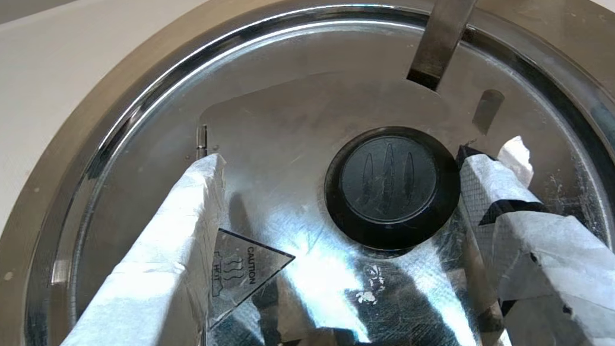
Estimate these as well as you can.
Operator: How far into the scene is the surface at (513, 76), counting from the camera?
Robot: 15.2 cm.
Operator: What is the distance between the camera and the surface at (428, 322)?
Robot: 8.5 cm.
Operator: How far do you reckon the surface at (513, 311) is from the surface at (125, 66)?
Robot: 20.2 cm.
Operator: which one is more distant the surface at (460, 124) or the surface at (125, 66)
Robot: The surface at (125, 66).
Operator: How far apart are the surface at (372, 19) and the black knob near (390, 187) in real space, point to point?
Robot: 11.8 cm.
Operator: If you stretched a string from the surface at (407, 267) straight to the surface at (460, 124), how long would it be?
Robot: 7.4 cm.
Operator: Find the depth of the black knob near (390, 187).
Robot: 9.0 cm.
